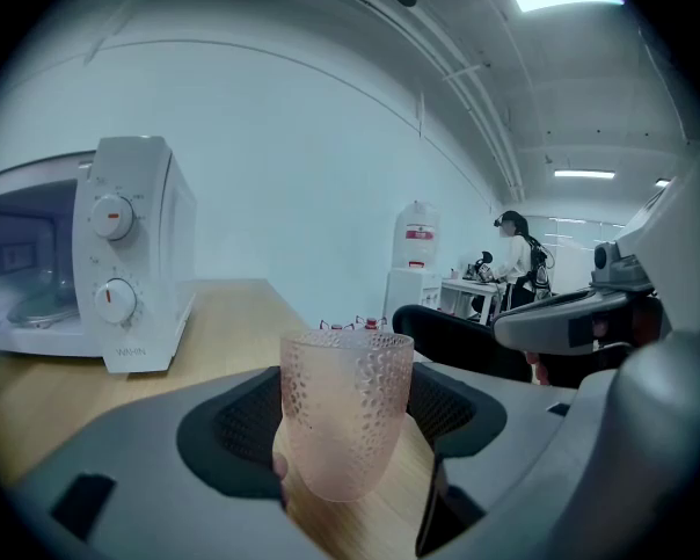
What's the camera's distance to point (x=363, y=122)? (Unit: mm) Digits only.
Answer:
972
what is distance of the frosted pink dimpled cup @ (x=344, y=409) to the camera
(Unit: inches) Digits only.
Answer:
2.3
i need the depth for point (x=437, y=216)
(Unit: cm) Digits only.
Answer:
115.2
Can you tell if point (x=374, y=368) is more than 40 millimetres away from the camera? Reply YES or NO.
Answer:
YES
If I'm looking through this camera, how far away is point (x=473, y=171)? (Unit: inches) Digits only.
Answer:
84.8
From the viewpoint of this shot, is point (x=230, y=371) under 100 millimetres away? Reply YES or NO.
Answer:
NO
